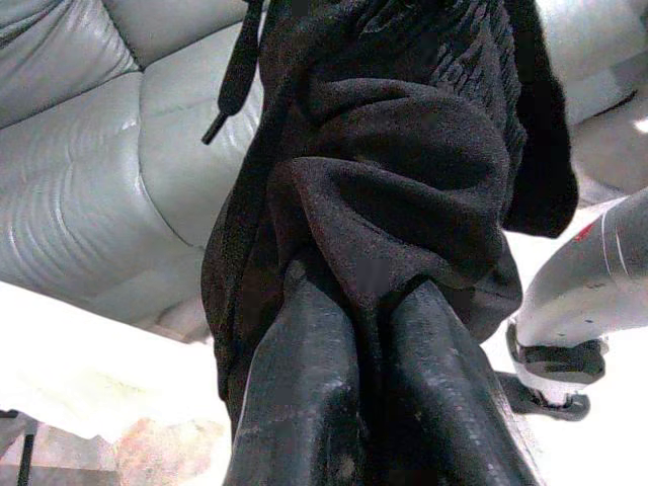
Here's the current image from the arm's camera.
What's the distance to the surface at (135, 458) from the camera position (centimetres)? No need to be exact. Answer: 85 centimetres
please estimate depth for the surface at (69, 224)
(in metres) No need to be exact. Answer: 0.67 metres
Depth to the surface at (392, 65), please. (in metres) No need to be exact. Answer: 0.10 metres
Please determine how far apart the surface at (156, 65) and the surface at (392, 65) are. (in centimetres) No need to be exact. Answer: 103 centimetres
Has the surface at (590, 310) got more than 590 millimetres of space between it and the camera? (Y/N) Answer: N
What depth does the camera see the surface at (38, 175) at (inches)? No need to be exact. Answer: 30 inches
